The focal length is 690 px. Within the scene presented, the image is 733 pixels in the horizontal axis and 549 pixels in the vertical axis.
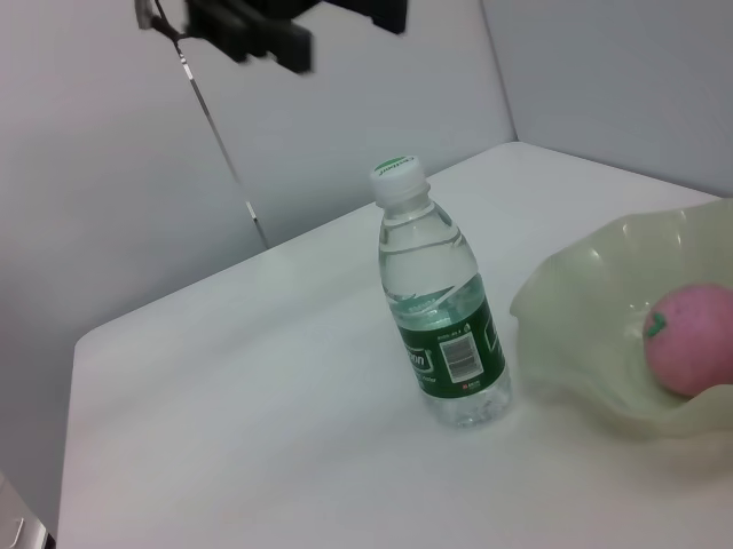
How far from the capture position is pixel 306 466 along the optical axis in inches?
18.61

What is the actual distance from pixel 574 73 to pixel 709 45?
0.188 m

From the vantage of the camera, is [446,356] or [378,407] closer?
[446,356]

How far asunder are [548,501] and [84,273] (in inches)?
24.38

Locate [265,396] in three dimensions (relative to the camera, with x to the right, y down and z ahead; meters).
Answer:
(-0.089, 0.098, 0.565)

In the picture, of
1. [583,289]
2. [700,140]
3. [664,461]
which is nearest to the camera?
[664,461]

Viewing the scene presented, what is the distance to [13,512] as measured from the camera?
4.683ft

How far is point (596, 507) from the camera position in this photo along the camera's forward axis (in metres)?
0.367

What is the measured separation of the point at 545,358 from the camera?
0.420 metres

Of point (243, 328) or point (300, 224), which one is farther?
point (300, 224)

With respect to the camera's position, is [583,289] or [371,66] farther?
[371,66]

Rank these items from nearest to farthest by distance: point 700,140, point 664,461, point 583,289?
point 664,461 → point 583,289 → point 700,140

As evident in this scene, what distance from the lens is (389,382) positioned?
1.727 feet

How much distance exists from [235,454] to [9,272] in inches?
16.80

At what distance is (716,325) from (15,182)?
68.9cm

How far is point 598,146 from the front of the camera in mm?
746

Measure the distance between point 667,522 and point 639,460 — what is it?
4.4 centimetres

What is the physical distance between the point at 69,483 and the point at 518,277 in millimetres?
401

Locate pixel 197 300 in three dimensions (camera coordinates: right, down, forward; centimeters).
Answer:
(-20.0, 2.7, 78.6)

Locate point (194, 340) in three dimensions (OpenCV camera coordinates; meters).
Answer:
(-0.181, 0.065, 0.699)

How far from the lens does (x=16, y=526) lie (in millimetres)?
1429

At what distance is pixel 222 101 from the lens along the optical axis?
79.5 centimetres

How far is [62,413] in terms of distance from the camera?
860 mm
